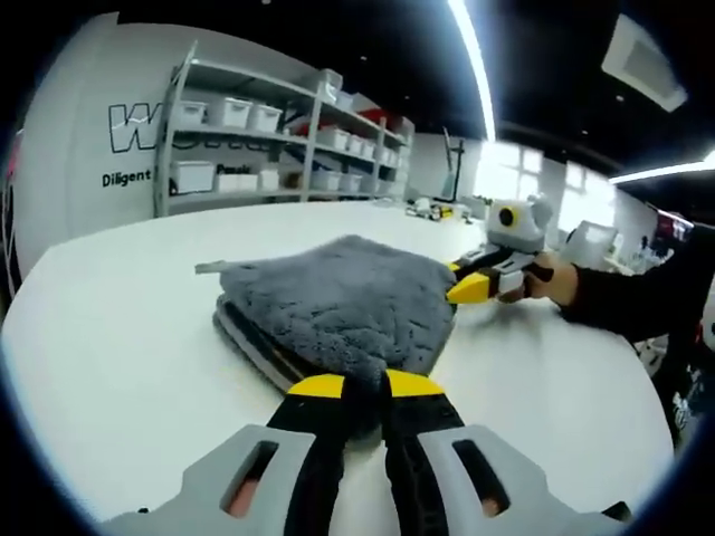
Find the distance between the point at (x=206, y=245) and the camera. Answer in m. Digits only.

0.38

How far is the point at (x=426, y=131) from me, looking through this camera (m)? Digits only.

5.20

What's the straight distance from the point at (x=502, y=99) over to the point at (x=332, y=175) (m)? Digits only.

3.55

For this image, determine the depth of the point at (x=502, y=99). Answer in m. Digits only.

2.99

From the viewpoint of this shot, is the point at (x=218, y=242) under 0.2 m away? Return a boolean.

false

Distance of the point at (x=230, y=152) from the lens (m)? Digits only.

2.15

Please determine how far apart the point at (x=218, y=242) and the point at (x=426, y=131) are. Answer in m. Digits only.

6.22

